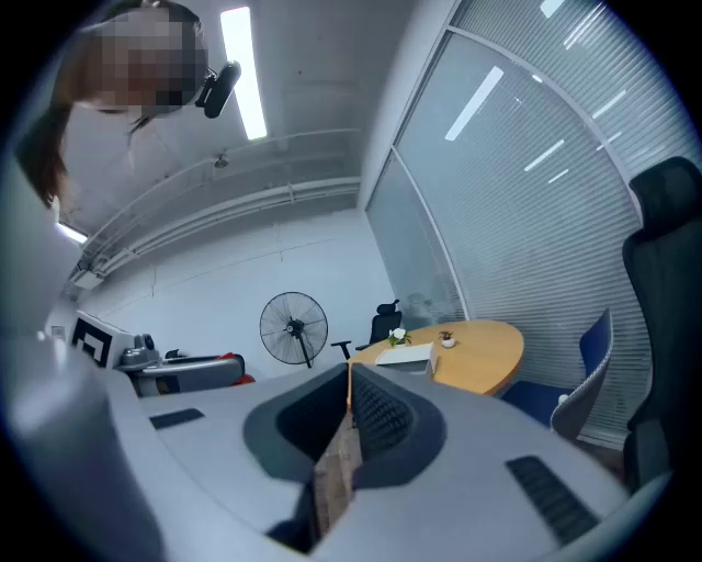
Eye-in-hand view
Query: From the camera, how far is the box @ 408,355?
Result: Maybe 66 cm.
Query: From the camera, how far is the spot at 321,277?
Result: Maybe 226 cm.
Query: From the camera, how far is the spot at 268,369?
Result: Maybe 190 cm.
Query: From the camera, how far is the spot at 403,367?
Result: Maybe 63 cm.
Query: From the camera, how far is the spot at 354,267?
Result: Maybe 233 cm.
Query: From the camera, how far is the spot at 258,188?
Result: Maybe 218 cm.
